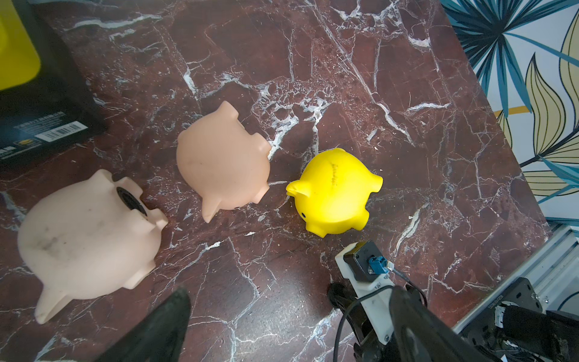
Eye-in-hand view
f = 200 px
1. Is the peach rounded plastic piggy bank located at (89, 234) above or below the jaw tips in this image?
above
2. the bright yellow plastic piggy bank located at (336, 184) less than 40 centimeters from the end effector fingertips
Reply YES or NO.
YES
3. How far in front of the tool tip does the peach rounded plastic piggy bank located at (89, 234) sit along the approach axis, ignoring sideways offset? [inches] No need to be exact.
3
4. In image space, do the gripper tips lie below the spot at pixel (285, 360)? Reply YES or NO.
NO
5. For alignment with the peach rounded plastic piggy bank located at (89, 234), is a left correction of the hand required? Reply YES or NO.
YES
